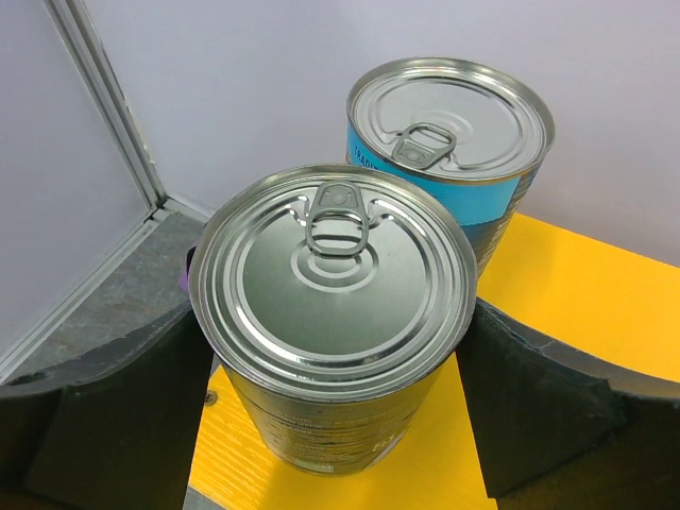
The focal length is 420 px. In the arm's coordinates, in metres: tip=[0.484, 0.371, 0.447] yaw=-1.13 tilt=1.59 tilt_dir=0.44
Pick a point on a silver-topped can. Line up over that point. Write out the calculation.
Silver-topped can: pixel (335, 276)
Spot straight below the gripper: (334, 303)
Gap right in the image ~ -0.001 m
Gap up in the image ~ -0.011 m (as if seen from straight overhead; perspective puts the point's pixel above the landing spot)
Image right, in the arm's axes = (cos(yaw), sin(yaw)) = (cos(-1.13), sin(-1.13)) = (0.427, -0.904)
Image up, in the arm's axes = (-sin(yaw), cos(yaw)) = (0.904, 0.427)
Move = gap right * image right + gap up * image up = -0.001 * (0.427, -0.904) + (-0.011) * (0.904, 0.427) = (-0.010, -0.004) m
New position = tip + move = (0.484, 0.371) + (-0.010, -0.004) = (0.474, 0.367) m
Length of the move = sqrt((-0.010)**2 + (-0.004)**2) = 0.011 m
Lined up before the move (within 0.02 m)? 0.011 < 0.02, so yes
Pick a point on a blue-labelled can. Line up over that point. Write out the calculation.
Blue-labelled can: pixel (452, 138)
Spot straight below the gripper: (334, 303)
Gap right in the image ~ 0.046 m
Gap up in the image ~ 0.060 m
Image right, in the arm's axes = (cos(yaw), sin(yaw)) = (cos(-1.13), sin(-1.13)) = (0.427, -0.904)
Image up, in the arm's axes = (-sin(yaw), cos(yaw)) = (0.904, 0.427)
Move = gap right * image right + gap up * image up = 0.046 * (0.427, -0.904) + 0.060 * (0.904, 0.427) = (0.074, -0.016) m
New position = tip + move = (0.484, 0.371) + (0.074, -0.016) = (0.558, 0.355) m
Length of the move = sqrt(0.074**2 + (-0.016)**2) = 0.076 m
Lined up before the move (within 0.02 m)? 0.076 >= 0.02, so no
